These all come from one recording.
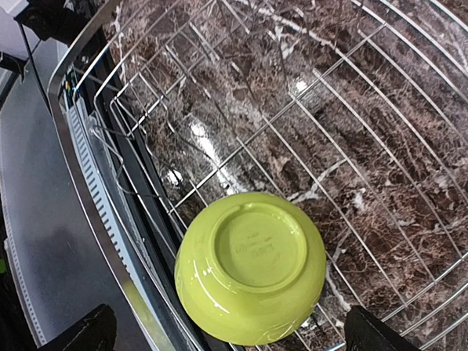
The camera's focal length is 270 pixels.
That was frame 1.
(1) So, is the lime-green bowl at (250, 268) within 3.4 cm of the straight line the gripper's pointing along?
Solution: Yes
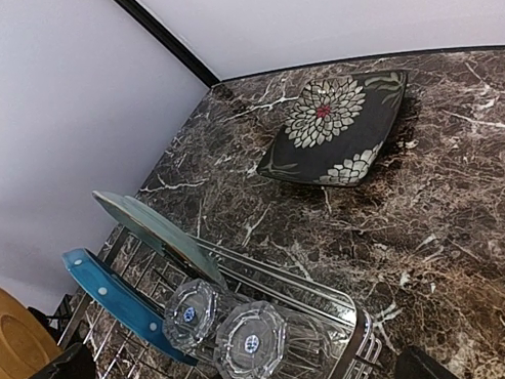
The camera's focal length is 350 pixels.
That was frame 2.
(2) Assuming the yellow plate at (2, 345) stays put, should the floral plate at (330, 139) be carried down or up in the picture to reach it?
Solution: Down
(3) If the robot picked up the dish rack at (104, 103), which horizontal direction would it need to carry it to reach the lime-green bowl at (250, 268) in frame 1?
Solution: Right
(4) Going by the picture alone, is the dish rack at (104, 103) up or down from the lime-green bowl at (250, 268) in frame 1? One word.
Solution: Up
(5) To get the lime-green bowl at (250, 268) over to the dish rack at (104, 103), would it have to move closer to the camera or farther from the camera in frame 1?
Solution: Farther
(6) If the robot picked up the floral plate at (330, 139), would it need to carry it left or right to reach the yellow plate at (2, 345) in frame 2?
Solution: Left
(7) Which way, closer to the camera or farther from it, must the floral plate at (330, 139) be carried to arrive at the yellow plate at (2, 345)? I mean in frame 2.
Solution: Closer
